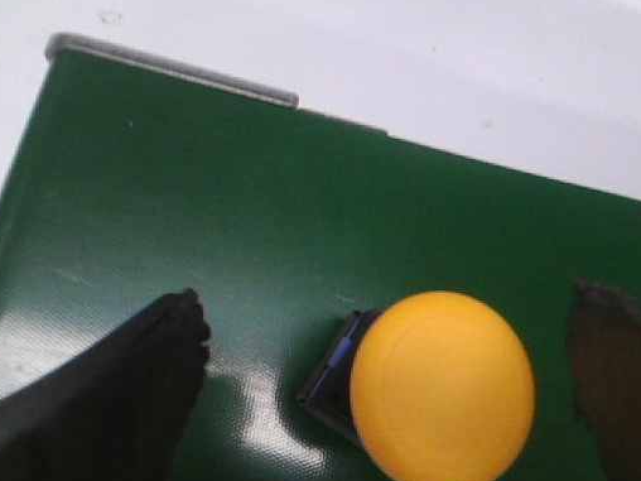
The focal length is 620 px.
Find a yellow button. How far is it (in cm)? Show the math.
Location: (442, 376)
Edge pixels: (351, 393), (534, 393)
Size in pixels = 534 − 351 = 183 px
Real size ≈ 3.9 cm
Depth = focal length × real size / size in pixels = 620 × 3.9 / 183 = 13.2 cm
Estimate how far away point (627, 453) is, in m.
0.09
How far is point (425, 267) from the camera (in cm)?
20.6
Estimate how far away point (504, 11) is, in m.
0.33
